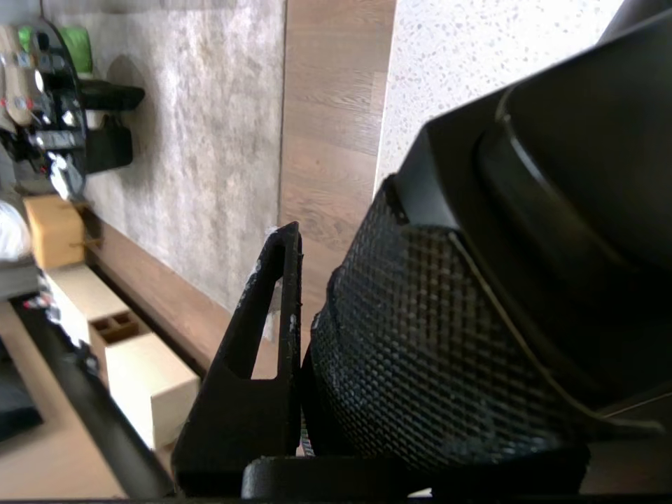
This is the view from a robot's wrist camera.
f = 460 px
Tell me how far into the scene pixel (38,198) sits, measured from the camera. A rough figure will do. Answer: 3.4 m
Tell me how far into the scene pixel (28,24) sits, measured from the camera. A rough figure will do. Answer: 2.8 m
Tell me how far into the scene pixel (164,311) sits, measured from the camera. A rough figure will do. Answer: 3.1 m
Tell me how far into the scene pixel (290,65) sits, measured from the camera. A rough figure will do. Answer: 1.7 m
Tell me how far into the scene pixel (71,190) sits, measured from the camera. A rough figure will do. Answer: 2.5 m
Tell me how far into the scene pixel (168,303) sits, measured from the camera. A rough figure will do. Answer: 3.0 m
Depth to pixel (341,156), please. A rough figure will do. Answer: 1.6 m
